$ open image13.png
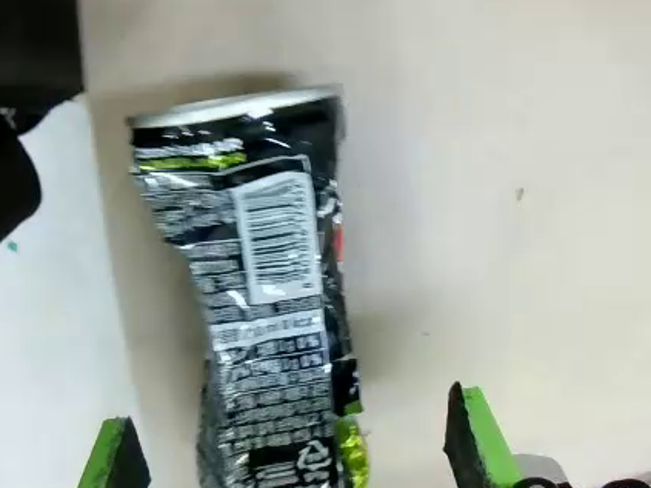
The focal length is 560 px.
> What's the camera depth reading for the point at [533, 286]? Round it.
approximately 19 centimetres
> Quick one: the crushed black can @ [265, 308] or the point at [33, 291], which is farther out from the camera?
the point at [33, 291]
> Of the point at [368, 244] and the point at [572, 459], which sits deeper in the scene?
the point at [572, 459]
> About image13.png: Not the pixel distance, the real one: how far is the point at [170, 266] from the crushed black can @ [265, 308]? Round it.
approximately 5 centimetres
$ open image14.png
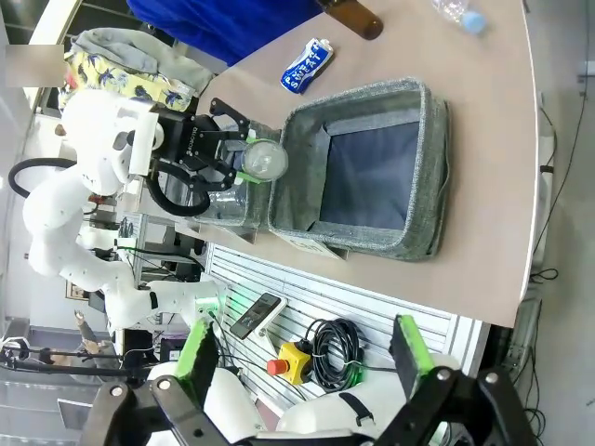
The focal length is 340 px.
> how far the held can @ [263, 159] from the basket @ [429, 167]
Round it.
approximately 22 centimetres
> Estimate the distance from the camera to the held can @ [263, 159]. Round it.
approximately 44 centimetres
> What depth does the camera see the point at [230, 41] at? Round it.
approximately 91 centimetres
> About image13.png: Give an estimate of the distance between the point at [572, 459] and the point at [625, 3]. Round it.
approximately 18 centimetres
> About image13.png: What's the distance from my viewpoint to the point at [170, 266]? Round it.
approximately 16 centimetres
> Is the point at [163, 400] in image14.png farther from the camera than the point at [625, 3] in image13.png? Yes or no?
no
